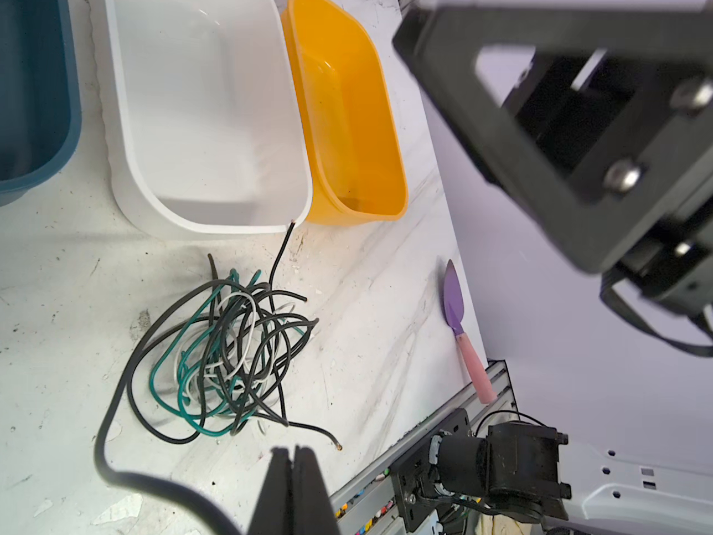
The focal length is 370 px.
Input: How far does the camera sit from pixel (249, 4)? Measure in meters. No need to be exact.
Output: I'd say 0.34 m.
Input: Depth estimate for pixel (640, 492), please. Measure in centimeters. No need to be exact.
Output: It's 38 cm away.
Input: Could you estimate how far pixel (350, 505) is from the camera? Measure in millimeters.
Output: It's roughly 387 mm from the lens.
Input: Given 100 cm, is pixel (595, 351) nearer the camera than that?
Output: yes
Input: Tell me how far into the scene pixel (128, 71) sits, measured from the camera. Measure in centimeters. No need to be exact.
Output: It's roughly 27 cm from the lens.
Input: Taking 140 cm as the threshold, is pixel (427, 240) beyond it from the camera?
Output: no
